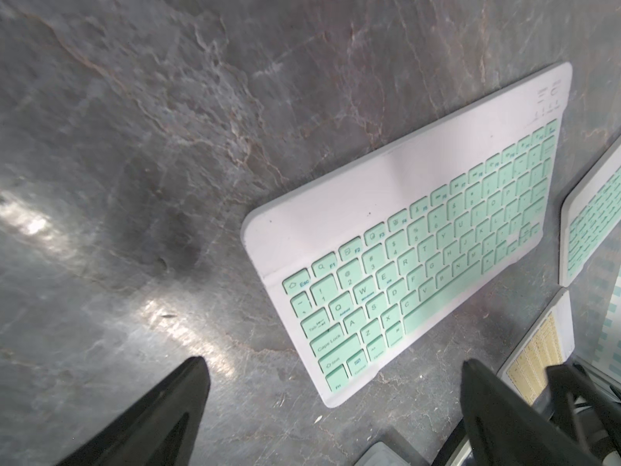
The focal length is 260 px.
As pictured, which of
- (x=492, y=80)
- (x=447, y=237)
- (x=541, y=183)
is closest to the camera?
(x=492, y=80)

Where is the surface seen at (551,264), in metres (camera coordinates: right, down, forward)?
(0.286, 0.035, 0.287)

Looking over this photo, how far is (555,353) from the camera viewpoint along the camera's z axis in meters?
0.407

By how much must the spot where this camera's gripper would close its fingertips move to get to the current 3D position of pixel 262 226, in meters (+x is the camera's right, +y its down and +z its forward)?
(-0.029, -0.051, 0.024)

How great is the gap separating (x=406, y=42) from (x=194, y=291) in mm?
145

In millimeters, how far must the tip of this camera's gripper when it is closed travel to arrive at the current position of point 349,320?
76

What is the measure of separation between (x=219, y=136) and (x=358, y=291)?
0.113 m

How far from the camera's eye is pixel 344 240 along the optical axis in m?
0.145

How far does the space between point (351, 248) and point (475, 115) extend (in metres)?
0.109

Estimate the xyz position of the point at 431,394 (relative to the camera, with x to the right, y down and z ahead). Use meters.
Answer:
(0.125, 0.155, 0.262)

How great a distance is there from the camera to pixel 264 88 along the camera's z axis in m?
0.102

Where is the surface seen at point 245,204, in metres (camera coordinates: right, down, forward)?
(-0.028, -0.012, 0.116)

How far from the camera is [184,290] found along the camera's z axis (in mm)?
118

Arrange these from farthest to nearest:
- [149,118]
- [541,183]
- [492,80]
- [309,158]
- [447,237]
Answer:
[541,183]
[447,237]
[492,80]
[309,158]
[149,118]

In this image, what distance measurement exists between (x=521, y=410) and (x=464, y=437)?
348 mm

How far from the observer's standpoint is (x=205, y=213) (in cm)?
11.0

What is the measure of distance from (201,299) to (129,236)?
0.038 meters

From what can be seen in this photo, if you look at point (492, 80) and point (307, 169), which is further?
point (492, 80)

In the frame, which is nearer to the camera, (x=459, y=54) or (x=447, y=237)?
(x=459, y=54)

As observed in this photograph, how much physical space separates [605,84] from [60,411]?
1.354ft

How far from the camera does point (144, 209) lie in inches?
3.99

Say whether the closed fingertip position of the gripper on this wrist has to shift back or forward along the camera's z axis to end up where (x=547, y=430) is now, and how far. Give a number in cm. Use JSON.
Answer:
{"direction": "back", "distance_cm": 3.6}

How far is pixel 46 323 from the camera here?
0.334 feet

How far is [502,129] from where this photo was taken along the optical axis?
166mm

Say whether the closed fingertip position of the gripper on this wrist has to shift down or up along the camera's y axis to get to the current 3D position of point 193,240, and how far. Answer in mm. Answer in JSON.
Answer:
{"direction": "up", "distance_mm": 45}

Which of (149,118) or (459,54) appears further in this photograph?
(459,54)

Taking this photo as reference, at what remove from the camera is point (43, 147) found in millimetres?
85
